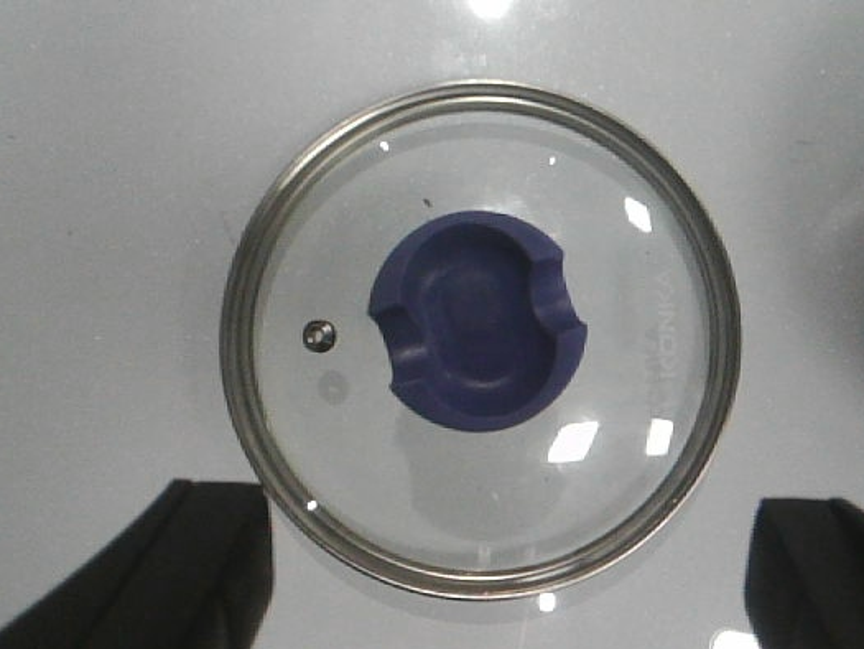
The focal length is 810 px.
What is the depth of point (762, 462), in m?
0.28
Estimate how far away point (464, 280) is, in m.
0.23
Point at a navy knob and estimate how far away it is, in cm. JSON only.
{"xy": [474, 317], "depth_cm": 23.3}
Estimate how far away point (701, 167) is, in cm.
29.0
